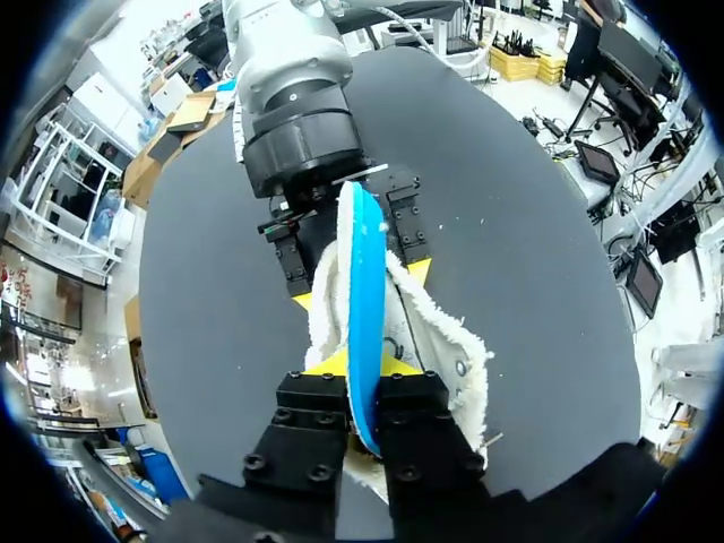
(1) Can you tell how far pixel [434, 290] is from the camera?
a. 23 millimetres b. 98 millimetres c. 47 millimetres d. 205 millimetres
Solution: d
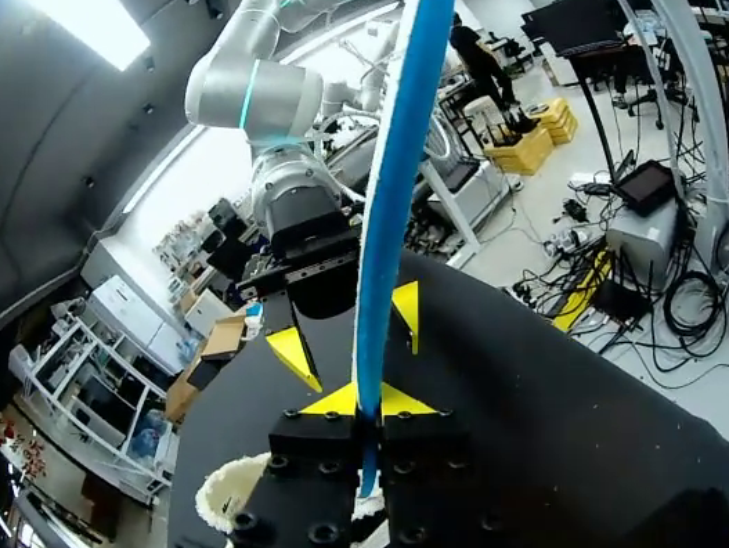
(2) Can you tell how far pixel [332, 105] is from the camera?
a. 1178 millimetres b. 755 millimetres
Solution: a
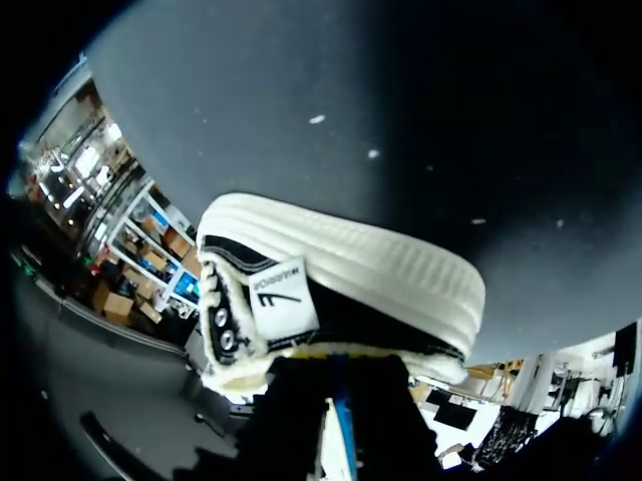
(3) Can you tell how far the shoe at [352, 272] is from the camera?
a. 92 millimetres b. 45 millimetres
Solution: a
